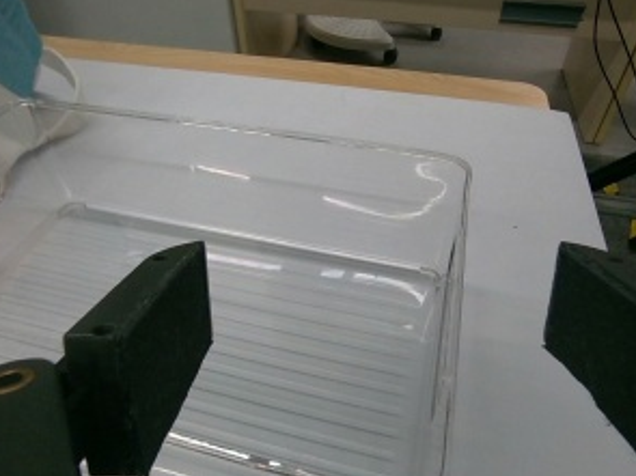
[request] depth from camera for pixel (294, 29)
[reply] Roughly 200.9 cm from the viewpoint.
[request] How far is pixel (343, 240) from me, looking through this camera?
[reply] 29.3 cm.
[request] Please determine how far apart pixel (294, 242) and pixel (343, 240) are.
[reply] ~3.1 cm
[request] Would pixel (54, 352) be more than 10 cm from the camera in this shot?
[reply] yep
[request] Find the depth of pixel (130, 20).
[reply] 155.3 cm from the camera.
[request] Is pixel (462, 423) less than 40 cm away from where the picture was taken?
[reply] yep
